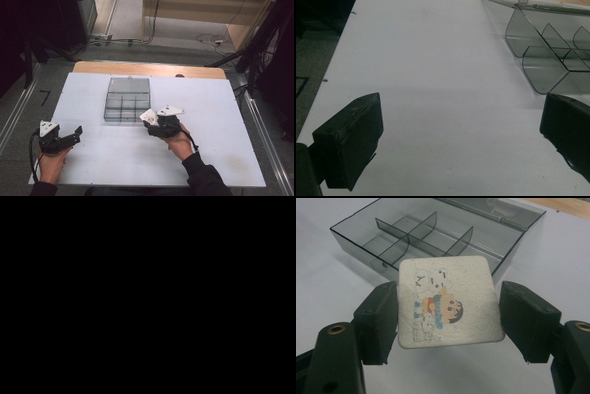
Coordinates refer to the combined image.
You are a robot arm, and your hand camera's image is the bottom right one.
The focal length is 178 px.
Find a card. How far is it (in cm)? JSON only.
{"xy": [467, 275], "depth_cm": 9.8}
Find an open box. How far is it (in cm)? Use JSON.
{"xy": [427, 230], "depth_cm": 25.1}
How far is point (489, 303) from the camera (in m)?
0.09
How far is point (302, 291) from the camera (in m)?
0.21
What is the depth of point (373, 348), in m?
0.07
